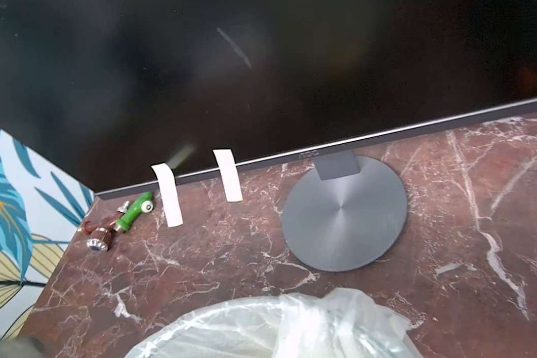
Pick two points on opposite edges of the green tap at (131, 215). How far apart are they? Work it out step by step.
True size ~ 9.4 cm
Endpoints: (116, 230), (152, 196)
Apparent size = sqrt((152 - 116)**2 + (230 - 196)**2) = 50 px
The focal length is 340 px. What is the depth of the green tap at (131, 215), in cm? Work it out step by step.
Depth = focal length * true size / apparent size = 340 * 9.4 / 50 = 63.9 cm
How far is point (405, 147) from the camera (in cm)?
56.8
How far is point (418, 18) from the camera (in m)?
0.254
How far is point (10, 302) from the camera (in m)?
0.691
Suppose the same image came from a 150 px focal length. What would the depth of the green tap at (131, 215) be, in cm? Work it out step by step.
Depth = focal length * true size / apparent size = 150 * 9.4 / 50 = 28.2 cm
